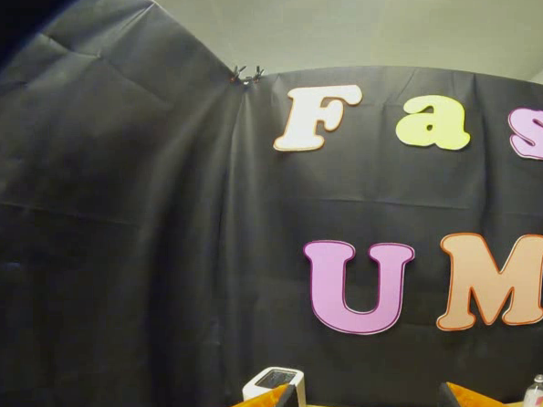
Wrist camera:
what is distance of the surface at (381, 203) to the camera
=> 75.8cm
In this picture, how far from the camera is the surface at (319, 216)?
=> 82.4cm
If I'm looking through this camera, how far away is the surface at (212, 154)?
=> 98.2cm
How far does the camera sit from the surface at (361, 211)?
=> 77.5cm
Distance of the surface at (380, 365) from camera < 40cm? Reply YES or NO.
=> NO
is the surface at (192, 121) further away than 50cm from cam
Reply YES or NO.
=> YES
